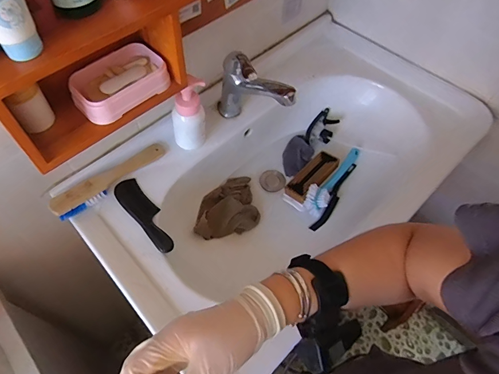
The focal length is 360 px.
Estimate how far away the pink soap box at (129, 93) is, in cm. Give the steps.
Edges: (76, 106), (162, 58)
Actual size parallel to the image plane ≈ 14.6 cm
Apparent size = √((162 − 76)² + (106 − 58)²) = 98 px
Depth = focal length × actual size ÷ apparent size = 360 × 14.6 ÷ 98 = 53.6 cm
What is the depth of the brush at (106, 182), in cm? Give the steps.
Edges: (52, 212), (166, 150)
Actual size parallel to the image plane ≈ 24.7 cm
Apparent size = √((166 − 52)² + (212 − 150)²) = 130 px
Depth = focal length × actual size ÷ apparent size = 360 × 24.7 ÷ 130 = 68.4 cm
